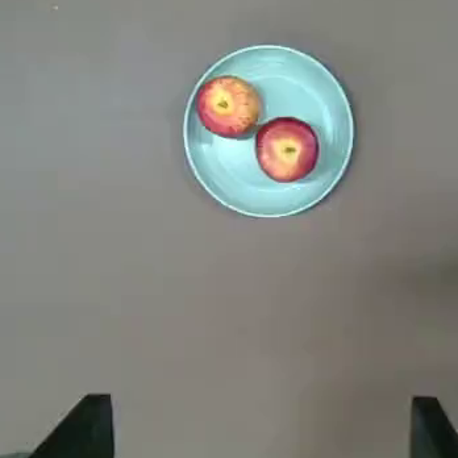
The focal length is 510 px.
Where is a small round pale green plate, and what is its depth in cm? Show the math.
Position in the image: (296, 87)
Edges: (183, 130), (353, 130)
Apparent size = 353 - 183 = 170 px
Physical size ≈ 20.2 cm
Depth = focal length * physical size / apparent size = 510 * 20.2 / 170 = 60.6 cm
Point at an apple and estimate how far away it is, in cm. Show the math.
Position in the image: (284, 142)
Edges: (286, 117), (286, 180)
Apparent size = 180 - 117 = 63 px
Physical size ≈ 6.9 cm
Depth = focal length * physical size / apparent size = 510 * 6.9 / 63 = 55.9 cm
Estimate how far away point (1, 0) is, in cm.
60.5
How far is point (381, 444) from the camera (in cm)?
68.5
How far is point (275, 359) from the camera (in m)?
0.670
